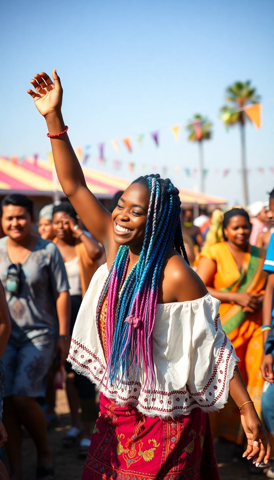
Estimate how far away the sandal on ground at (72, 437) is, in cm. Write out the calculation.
Opposite edges: (76, 427), (65, 447)
True size ≈ 21.8 cm
Size in the image = √((76 − 65)² + (447 − 427)²) = 23 px
Focal length ≈ 500 px
Distance = focal length × true size / size in the image = 500 × 21.8 / 23 = 473.9 cm
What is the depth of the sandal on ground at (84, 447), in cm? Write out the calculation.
Opposite edges: (86, 438), (82, 457)
True size ≈ 17.9 cm
Size in the image = √((86 − 82)² + (457 − 438)²) = 19 px
Distance = focal length × true size / size in the image = 500 × 17.9 / 19 = 471.1 cm
